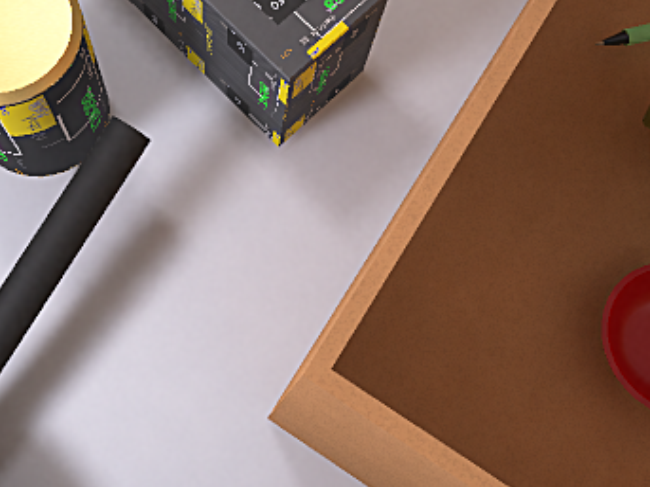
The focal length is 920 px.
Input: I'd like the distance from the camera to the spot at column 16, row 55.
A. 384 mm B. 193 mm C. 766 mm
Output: A
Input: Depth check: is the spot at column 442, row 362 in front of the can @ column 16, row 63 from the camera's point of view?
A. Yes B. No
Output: B
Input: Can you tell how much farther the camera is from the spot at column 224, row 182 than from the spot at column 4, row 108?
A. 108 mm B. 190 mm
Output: A
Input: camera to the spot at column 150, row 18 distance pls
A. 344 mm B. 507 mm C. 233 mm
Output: B
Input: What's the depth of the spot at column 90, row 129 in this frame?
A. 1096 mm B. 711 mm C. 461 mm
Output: C
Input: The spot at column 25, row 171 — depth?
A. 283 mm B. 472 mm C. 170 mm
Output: B
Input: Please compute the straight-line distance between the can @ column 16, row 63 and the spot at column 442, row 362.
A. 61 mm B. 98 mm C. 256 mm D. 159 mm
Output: C
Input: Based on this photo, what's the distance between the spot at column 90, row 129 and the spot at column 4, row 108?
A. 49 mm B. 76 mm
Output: B
